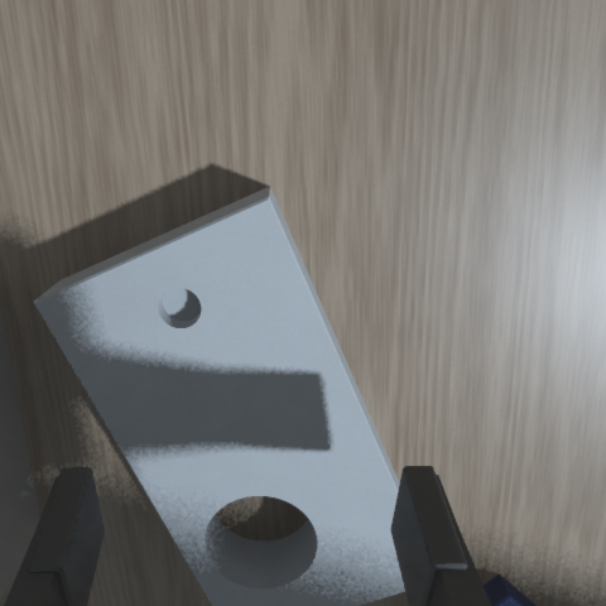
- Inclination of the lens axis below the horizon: 71°
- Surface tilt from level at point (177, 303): 0°
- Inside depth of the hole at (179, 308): 0.5 cm
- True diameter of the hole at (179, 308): 1.0 cm
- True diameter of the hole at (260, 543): 2.9 cm
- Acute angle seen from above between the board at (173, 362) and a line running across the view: 67°
